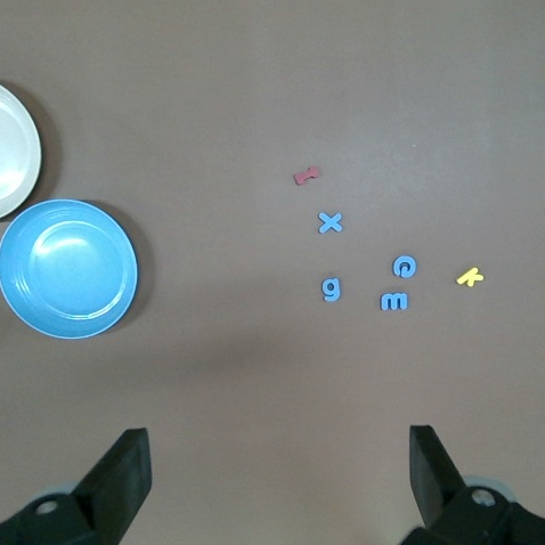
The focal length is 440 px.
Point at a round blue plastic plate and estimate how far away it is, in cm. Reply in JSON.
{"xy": [65, 262], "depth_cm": 62.8}
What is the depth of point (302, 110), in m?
0.606
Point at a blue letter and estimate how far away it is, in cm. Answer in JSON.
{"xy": [332, 285], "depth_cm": 63.7}
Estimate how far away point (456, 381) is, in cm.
65.8
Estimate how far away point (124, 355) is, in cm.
65.3
